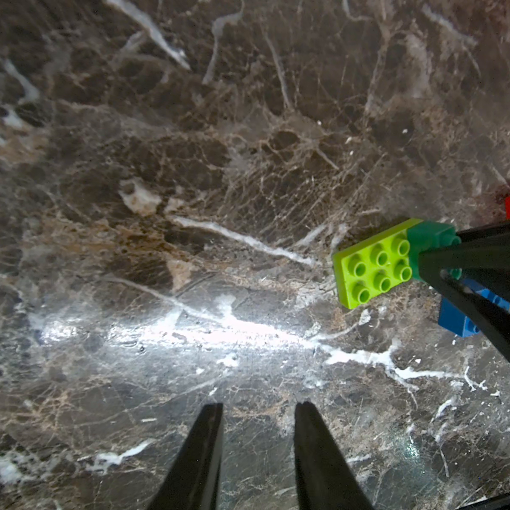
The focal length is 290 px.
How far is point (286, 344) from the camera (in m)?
0.170
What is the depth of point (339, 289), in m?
0.172
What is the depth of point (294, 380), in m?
0.179
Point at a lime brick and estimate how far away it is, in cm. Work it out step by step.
Pixel: (370, 266)
Opposite edges: (370, 237), (392, 286)
Size in pixels = √((392 - 370)² + (286 - 237)²) = 54 px
True size ≈ 3.3 cm
Depth = focal length · true size / size in pixels = 290 · 3.3 / 54 = 17.7 cm
